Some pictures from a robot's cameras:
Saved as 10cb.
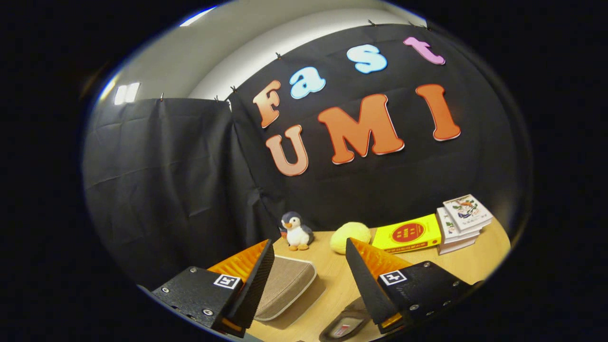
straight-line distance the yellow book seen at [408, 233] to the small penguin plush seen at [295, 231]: 20.0 inches
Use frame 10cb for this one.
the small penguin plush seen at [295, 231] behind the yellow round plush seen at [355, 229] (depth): 6.1 inches
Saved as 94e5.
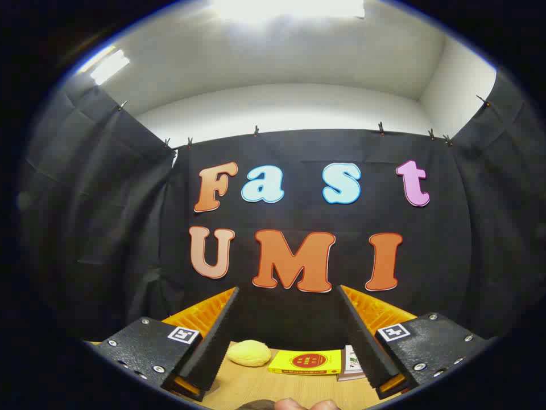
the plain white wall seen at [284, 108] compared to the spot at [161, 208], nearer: The spot at [161, 208]
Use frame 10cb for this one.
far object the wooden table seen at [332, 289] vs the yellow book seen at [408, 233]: The yellow book
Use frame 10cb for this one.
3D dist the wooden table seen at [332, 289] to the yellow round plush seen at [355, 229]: 11.1 inches
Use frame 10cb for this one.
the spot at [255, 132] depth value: 45.7 inches
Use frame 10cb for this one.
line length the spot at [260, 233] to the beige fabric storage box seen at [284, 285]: 36.9 inches
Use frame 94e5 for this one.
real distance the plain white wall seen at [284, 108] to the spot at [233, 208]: 55.1 inches
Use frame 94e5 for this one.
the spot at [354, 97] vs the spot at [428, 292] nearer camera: The spot at [428, 292]
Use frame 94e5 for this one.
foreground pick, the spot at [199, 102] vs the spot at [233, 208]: The spot at [233, 208]
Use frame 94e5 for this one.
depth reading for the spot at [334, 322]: 25.9 inches
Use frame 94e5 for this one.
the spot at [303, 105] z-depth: 66.9 inches
